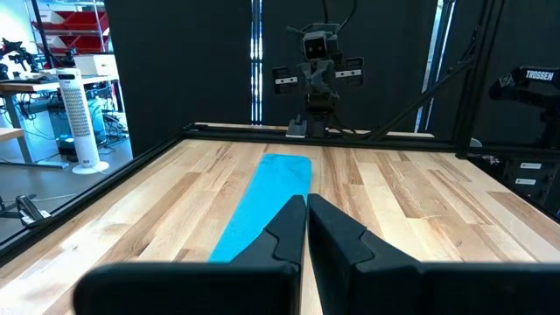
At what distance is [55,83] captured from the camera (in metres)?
2.738

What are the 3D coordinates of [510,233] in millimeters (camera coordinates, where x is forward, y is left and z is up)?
(409, -333, -106)

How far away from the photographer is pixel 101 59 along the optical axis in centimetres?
351.1

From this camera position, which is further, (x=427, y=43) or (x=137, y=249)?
(x=427, y=43)

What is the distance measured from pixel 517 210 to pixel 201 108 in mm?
1391

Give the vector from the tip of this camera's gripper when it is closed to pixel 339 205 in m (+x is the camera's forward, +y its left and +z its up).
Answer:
(0.365, -0.084, -0.056)

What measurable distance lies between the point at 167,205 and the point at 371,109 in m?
1.119

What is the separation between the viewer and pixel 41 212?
397 millimetres

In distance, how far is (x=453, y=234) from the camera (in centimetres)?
40.4

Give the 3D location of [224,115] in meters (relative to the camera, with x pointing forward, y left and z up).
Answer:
(1.516, 0.310, 0.242)

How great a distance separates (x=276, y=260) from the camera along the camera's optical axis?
0.059 metres

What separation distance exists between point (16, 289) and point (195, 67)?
51.74 inches

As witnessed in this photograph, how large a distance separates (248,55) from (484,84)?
3.362 ft

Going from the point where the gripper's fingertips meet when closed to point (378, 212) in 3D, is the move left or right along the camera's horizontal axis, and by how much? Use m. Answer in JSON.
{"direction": "right", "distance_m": 0.145}

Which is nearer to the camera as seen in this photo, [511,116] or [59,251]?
[59,251]

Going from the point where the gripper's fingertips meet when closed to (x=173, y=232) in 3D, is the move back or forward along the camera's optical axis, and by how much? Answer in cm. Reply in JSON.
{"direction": "forward", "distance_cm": 29.0}

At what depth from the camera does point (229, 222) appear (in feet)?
1.287

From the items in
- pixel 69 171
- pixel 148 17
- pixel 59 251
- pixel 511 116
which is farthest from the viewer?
pixel 69 171

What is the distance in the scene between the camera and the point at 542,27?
1153 millimetres

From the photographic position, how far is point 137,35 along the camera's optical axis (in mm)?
1444

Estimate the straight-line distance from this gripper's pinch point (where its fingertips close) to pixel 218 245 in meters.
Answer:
0.268

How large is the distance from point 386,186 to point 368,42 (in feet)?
3.045

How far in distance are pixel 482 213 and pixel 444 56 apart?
994mm

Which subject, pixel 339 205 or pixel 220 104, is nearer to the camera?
pixel 339 205

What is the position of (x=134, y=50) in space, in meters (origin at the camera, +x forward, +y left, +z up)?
(1.474, 0.777, 0.577)

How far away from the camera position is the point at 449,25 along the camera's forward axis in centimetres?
116.9

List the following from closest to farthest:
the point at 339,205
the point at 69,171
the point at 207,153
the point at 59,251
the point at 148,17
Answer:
the point at 59,251
the point at 339,205
the point at 207,153
the point at 148,17
the point at 69,171
